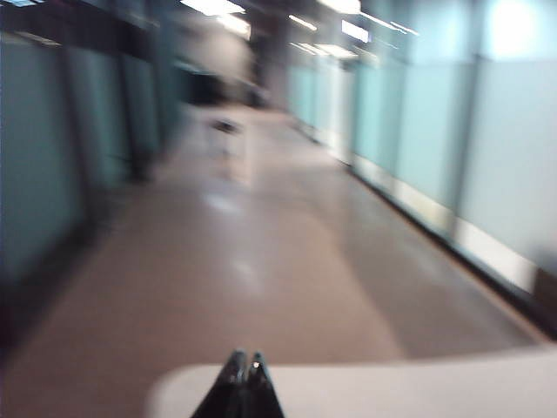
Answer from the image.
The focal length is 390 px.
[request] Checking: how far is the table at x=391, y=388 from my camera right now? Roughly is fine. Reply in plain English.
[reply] 0.4 meters or so.
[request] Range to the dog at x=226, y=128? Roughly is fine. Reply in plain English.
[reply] Around 5.2 meters.
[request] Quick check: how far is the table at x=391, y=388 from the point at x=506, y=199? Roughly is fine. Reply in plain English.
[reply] Roughly 2.0 meters.
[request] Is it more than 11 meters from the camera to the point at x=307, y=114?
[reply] No.
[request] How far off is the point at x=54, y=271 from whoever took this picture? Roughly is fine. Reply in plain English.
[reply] Roughly 2.0 meters from the viewpoint.
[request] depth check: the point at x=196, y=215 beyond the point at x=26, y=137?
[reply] Yes.
